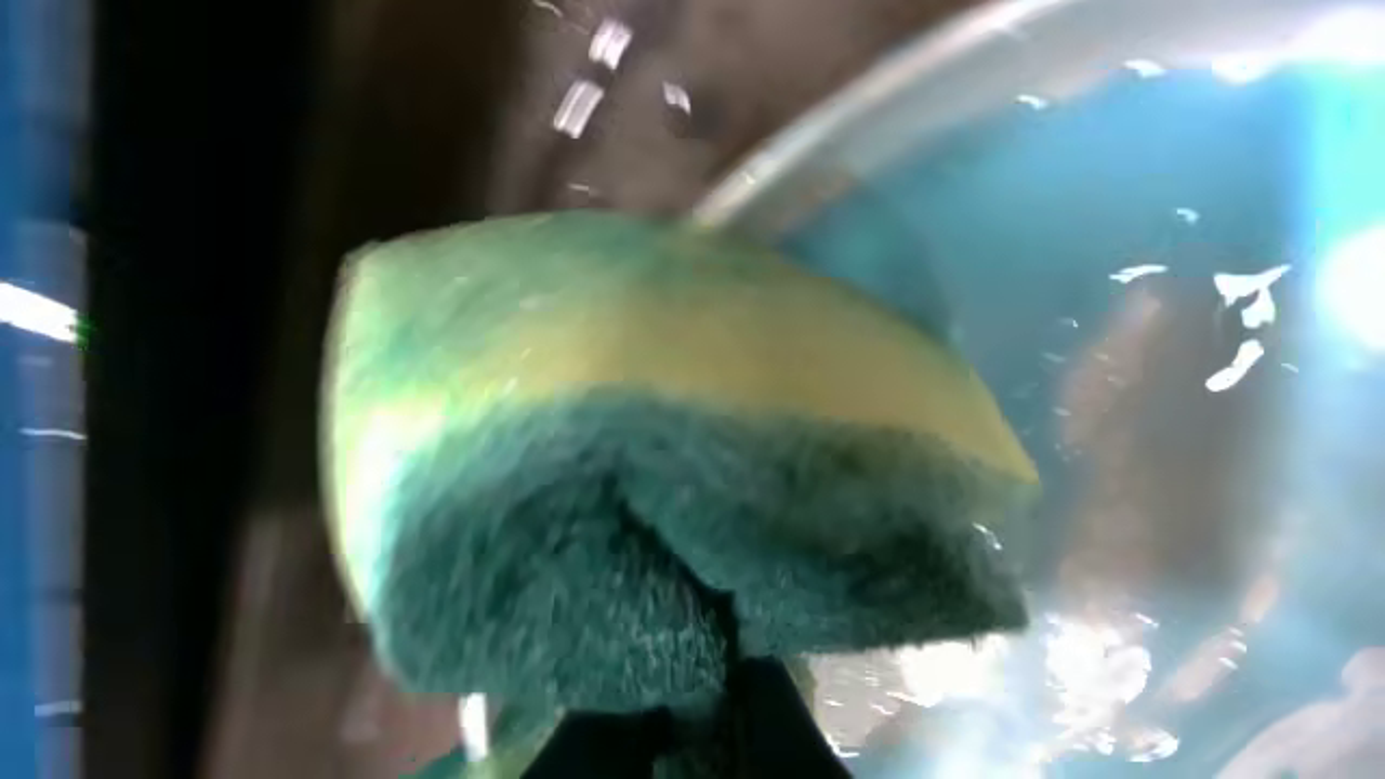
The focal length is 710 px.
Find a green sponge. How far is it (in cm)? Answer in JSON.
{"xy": [652, 457], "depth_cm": 6.6}
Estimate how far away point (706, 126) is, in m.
0.080
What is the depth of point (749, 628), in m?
0.074
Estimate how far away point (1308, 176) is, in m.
0.079
